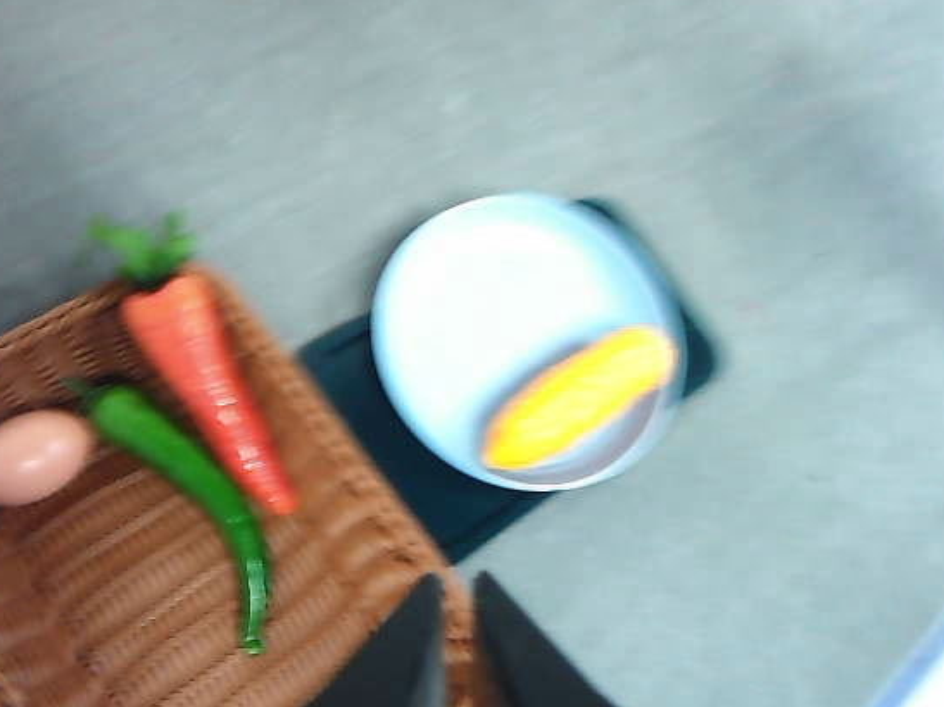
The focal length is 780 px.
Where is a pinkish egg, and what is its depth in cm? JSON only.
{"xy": [25, 457], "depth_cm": 38.9}
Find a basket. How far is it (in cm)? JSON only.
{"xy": [83, 604], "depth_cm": 41.0}
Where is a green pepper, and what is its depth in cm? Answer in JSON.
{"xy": [128, 421], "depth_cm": 41.3}
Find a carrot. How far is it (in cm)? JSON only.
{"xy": [175, 319], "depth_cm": 40.1}
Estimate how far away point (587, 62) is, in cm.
62.7
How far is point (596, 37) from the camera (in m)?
0.64
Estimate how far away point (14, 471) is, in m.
0.39
